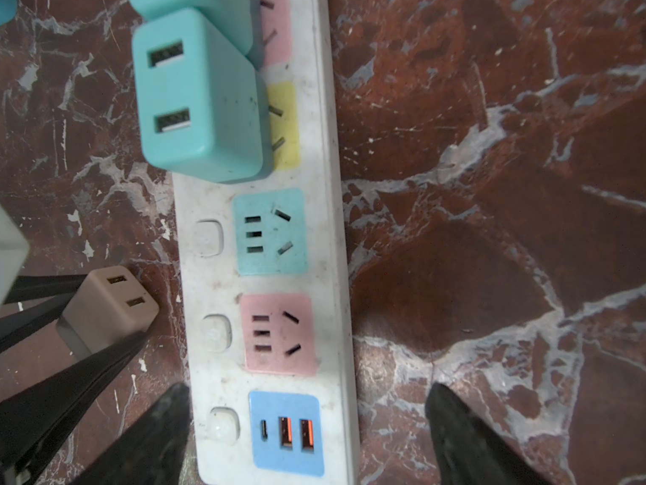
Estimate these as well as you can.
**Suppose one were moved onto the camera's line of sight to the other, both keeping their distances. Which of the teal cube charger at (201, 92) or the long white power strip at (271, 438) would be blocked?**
the long white power strip

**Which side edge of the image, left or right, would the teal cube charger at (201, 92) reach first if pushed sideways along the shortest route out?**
left

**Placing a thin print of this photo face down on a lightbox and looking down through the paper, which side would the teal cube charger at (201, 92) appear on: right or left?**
right

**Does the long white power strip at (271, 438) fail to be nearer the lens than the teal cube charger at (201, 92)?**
yes

